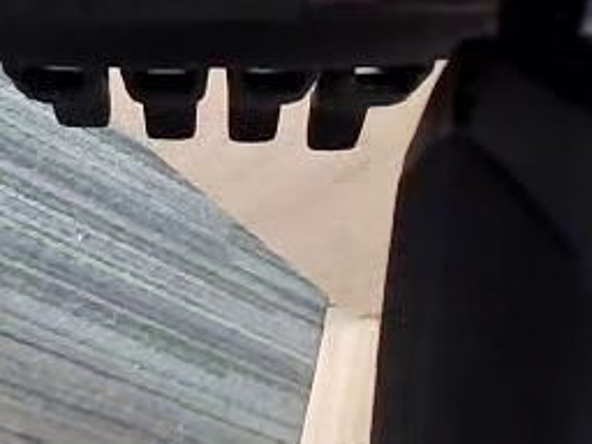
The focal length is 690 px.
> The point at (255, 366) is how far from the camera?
0.590m
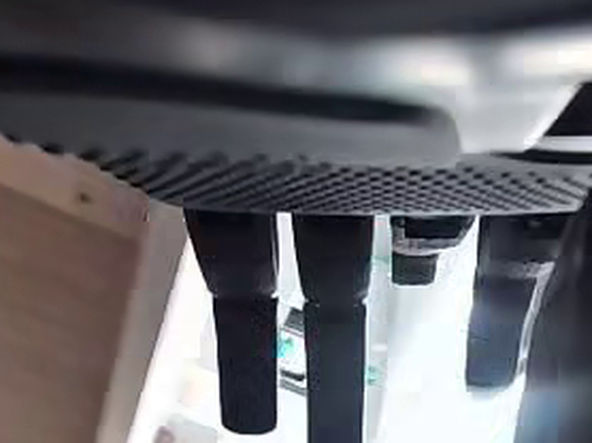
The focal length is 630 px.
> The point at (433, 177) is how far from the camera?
0.070m
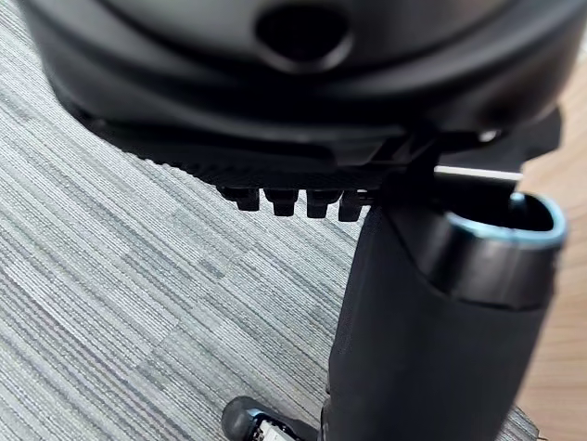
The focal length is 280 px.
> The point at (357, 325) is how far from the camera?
0.064m
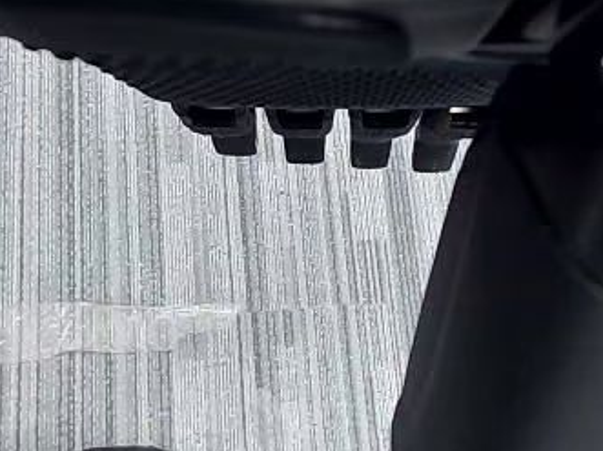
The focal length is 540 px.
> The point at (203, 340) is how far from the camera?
0.600m
